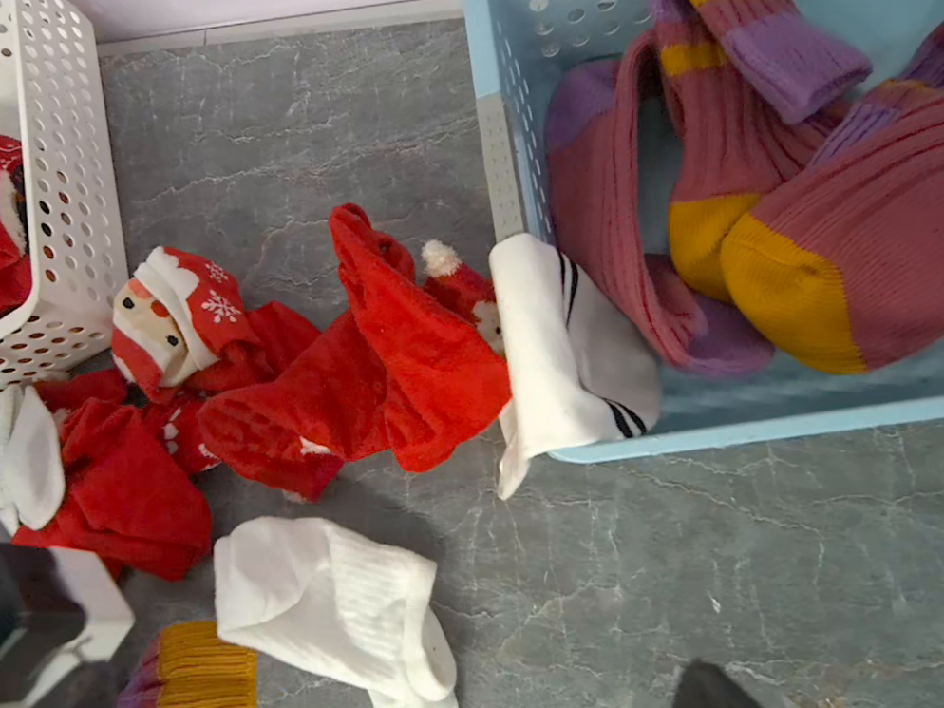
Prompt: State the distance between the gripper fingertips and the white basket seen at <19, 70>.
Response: about 44.0 cm

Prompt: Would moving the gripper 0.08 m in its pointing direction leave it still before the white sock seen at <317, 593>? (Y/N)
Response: Y

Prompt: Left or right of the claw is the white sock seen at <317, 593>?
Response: left

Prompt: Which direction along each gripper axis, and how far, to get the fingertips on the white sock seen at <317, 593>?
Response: left 3.4 cm; down 14.1 cm; forward 15.3 cm

